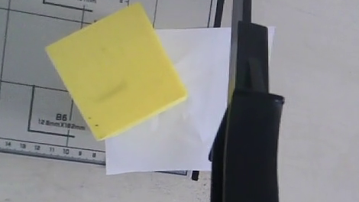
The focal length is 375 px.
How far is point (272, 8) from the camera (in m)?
0.325
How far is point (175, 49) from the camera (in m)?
0.278
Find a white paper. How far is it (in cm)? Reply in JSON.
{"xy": [186, 131], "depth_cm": 28.3}
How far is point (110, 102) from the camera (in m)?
0.222
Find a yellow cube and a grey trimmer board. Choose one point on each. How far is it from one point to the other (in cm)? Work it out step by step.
Yellow cube: at (116, 70), depth ≈ 22.1 cm
Grey trimmer board: at (24, 77), depth ≈ 27.3 cm
Difference across the image ≈ 8.1 cm
Depth difference = 27.3 − 22.1 = 5.2 cm
Straight-line distance = √(difference across the image² + depth difference²) = √(8.1² + 5.2²) = 9.6 cm
